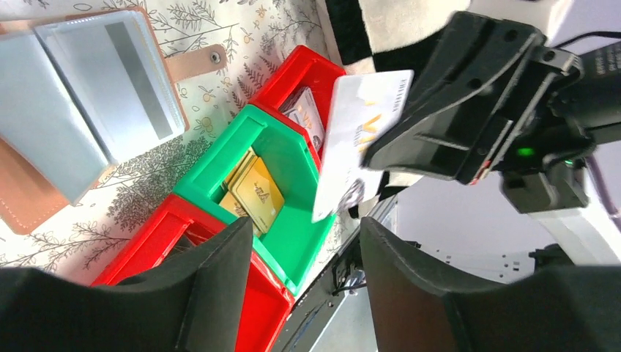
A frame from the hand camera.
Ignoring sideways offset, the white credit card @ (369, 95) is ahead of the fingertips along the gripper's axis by 4.8 centimeters.
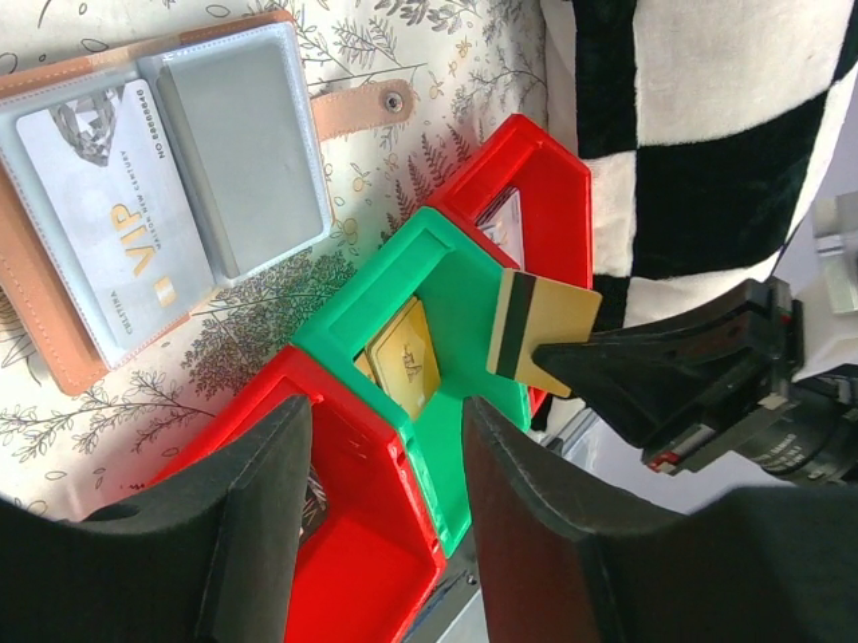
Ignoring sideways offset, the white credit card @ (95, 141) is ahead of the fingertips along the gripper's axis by 8.9 centimeters.
